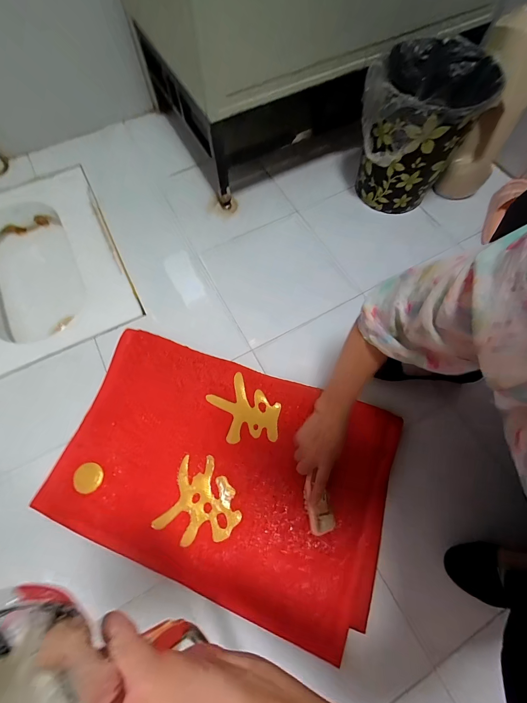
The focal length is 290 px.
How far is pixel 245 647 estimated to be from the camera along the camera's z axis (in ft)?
1.490

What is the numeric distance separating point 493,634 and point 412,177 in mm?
857

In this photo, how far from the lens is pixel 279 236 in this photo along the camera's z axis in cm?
76.4

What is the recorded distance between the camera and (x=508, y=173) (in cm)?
74.1

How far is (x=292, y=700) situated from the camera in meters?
0.214

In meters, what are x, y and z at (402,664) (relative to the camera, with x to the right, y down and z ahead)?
(0.215, 0.481, 0.451)

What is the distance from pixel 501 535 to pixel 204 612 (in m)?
0.534

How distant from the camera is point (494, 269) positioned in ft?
0.786

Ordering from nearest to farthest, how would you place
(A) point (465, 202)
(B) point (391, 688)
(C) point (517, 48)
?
(B) point (391, 688) < (C) point (517, 48) < (A) point (465, 202)

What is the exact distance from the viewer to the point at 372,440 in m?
0.499

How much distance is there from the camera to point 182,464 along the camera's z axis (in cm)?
54.8

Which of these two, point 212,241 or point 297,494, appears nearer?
point 297,494

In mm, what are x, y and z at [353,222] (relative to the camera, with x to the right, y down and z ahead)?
(237, -342, 773)

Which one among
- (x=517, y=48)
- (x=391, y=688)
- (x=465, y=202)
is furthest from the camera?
(x=465, y=202)

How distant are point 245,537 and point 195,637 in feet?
0.568

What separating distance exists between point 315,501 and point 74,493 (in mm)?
427

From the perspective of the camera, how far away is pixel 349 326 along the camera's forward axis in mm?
674

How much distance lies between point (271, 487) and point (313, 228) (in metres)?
0.629

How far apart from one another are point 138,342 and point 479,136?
86.1 cm

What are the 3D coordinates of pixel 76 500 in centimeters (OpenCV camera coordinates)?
(-33.2, 26.5, 52.1)

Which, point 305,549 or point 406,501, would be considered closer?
point 305,549

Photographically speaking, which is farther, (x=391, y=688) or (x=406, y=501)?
(x=406, y=501)

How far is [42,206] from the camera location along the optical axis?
805 mm
